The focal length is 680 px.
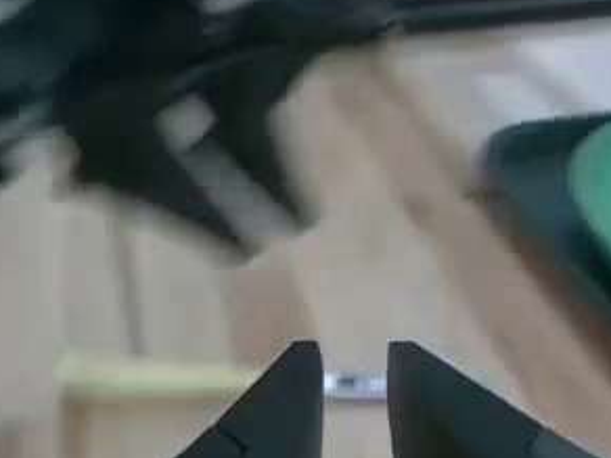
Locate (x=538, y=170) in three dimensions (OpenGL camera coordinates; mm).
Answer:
(167, 42, -492)

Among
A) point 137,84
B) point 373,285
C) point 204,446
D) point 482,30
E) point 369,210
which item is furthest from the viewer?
point 482,30

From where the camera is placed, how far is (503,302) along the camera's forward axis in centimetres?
39.1

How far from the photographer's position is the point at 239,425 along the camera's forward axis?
2.90 inches

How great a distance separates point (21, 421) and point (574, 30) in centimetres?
65.8

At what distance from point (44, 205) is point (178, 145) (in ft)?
0.818

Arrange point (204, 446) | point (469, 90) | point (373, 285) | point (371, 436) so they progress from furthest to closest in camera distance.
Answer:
point (469, 90) → point (373, 285) → point (371, 436) → point (204, 446)

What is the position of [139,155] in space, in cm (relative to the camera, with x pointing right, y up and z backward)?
(-6.2, 2.7, -25.3)

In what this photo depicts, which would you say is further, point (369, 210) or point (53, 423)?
point (369, 210)

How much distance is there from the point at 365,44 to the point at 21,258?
41.2cm

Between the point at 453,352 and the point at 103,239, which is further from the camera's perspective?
the point at 103,239

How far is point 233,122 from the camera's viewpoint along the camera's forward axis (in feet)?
0.943

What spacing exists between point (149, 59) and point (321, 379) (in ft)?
0.644

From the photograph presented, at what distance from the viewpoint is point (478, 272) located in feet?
1.349

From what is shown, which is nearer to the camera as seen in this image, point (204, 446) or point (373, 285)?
point (204, 446)

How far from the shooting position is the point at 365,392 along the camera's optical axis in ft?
1.100

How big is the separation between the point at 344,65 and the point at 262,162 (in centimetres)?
39.1

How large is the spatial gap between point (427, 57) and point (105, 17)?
46.4 cm

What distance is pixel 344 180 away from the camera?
1.609 feet

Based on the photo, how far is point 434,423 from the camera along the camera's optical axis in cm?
8.0

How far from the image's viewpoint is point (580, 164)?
0.433 meters

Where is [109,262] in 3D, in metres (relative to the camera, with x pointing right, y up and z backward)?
(-0.120, -0.021, -0.413)

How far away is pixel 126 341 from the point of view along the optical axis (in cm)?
36.1
